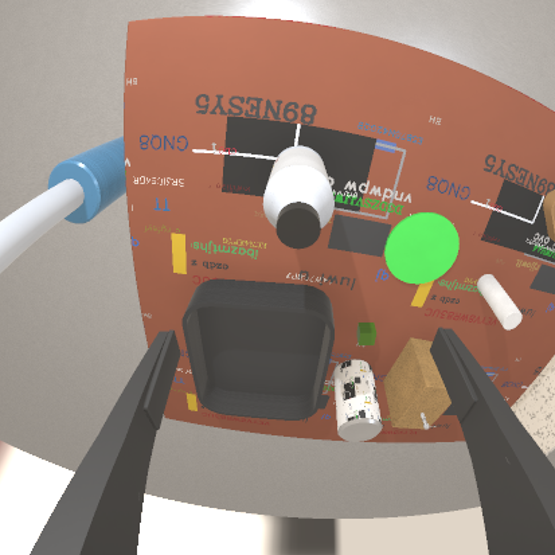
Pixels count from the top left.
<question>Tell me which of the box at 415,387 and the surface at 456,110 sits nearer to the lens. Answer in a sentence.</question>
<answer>Between the box at 415,387 and the surface at 456,110, the one that comes first in depth is the surface at 456,110.</answer>
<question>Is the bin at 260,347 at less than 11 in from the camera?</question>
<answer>no</answer>
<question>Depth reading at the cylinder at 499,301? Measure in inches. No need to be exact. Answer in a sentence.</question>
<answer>The distance between the camera and the cylinder at 499,301 comes out to 14 in.</answer>
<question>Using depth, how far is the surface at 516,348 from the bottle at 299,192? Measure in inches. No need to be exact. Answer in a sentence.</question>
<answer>Going straight from the surface at 516,348 to the bottle at 299,192 covers 21 in.</answer>
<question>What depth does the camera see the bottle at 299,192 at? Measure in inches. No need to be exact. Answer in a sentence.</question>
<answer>The distance from the camera to the bottle at 299,192 is 9 in.</answer>
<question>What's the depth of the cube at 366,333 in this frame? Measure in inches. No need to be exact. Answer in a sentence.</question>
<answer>Looking through the camera, the cube at 366,333 is about 17 in away.</answer>
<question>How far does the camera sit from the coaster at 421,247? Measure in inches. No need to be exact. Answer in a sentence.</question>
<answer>The distance between the lens and the coaster at 421,247 is 15 in.</answer>
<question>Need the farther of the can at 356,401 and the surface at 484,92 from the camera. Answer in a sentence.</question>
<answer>Between the can at 356,401 and the surface at 484,92, the object deeper in the scene is the can at 356,401.</answer>
